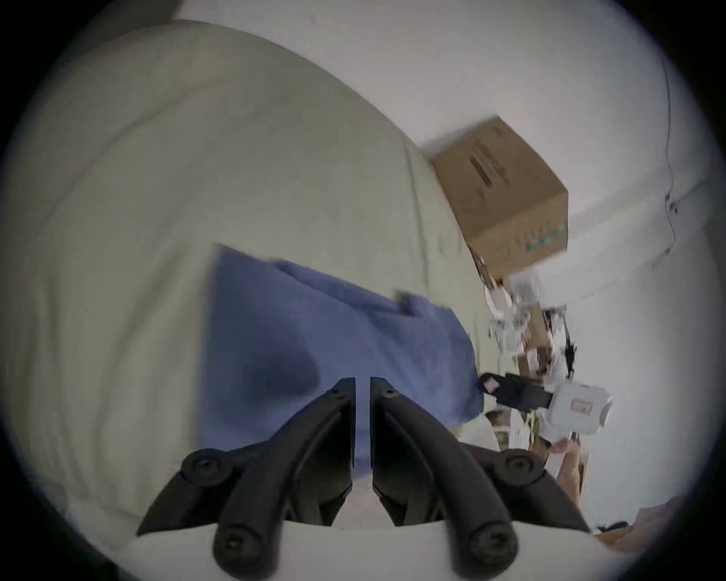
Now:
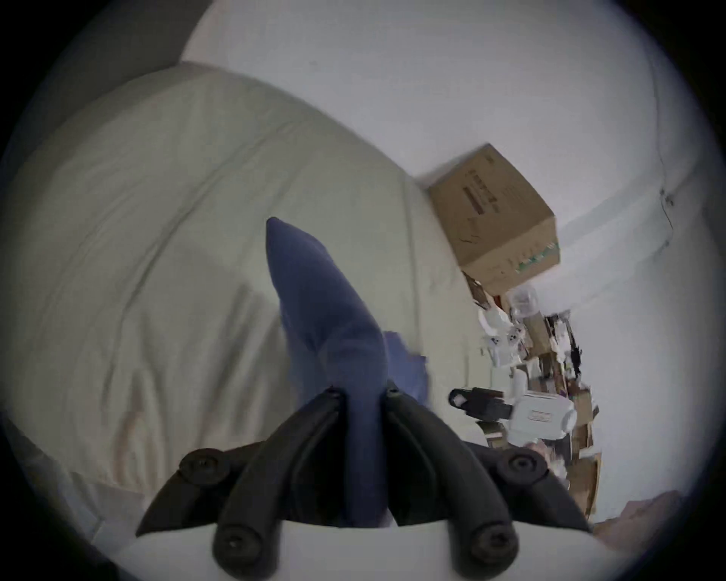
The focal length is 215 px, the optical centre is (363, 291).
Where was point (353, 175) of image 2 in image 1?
[352, 122]
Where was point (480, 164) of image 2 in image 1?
[487, 136]
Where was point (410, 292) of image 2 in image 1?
[418, 251]
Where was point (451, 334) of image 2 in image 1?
[462, 310]
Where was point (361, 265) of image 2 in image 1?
[359, 206]
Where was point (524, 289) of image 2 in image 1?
[527, 275]
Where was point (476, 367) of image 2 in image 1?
[486, 351]
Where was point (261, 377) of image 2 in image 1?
[185, 348]
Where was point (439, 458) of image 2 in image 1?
on the gripper
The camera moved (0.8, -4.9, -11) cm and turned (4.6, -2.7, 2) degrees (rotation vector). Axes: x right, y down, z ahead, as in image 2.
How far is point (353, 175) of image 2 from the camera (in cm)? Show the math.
Match in image 1: (352, 122)
Lens distortion: too large to triangulate
Estimated depth ~ 59.1 cm
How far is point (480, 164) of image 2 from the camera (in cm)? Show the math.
Match in image 1: (487, 136)
Lens distortion: too large to triangulate
Estimated depth ~ 92.2 cm
